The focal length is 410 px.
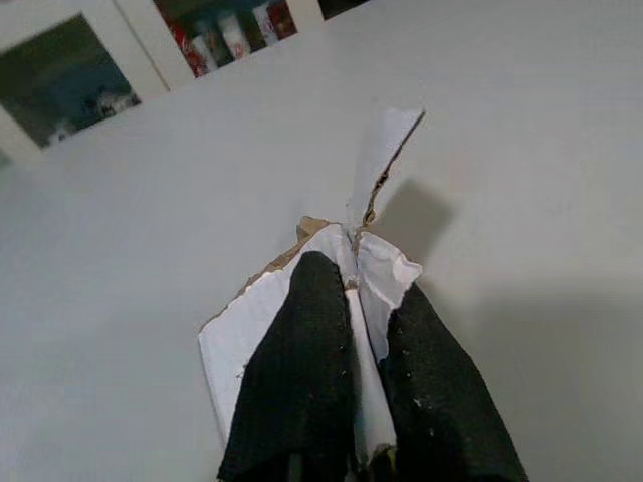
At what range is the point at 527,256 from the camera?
11.3cm

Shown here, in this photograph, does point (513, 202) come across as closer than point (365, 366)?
No

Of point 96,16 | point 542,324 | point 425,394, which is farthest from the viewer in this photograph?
point 96,16

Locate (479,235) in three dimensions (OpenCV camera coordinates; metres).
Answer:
(0.048, 0.000, 0.124)

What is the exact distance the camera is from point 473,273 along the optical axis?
114 mm

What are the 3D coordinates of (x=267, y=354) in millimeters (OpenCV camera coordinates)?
(-9, 19, 66)

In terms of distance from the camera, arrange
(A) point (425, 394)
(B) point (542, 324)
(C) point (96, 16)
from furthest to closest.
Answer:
(C) point (96, 16), (B) point (542, 324), (A) point (425, 394)

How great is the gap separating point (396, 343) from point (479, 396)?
0.015 m

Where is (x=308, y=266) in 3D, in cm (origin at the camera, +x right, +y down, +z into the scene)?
(-0.3, 0.7, 8.8)

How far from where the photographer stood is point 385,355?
7.2 cm

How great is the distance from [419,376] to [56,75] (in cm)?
97.3

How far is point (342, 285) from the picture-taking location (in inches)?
3.28

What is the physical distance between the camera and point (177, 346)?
0.126 meters

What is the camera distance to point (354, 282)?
0.286ft

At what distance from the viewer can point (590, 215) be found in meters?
0.117

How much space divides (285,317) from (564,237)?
88 millimetres

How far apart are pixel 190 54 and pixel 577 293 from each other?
0.870m

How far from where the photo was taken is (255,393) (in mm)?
61

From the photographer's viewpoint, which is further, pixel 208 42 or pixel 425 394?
pixel 208 42

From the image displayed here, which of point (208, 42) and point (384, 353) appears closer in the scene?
point (384, 353)

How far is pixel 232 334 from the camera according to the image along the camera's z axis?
4.74 inches

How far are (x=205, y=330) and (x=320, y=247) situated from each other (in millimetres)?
48

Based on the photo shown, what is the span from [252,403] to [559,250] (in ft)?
0.310
